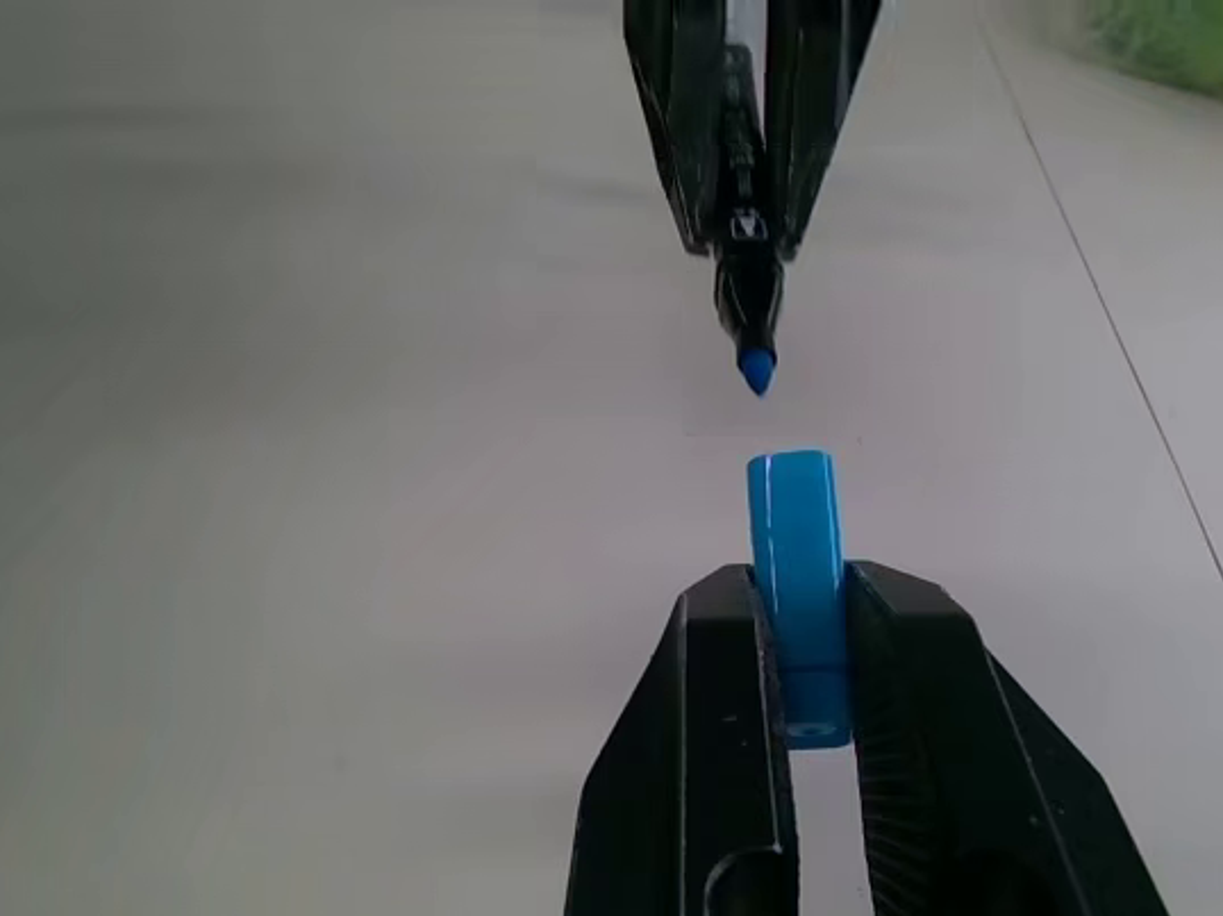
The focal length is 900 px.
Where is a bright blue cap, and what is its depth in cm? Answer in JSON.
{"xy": [794, 535], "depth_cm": 9.7}
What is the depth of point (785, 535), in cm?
9.8
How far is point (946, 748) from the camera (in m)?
0.07
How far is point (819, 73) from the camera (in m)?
0.14
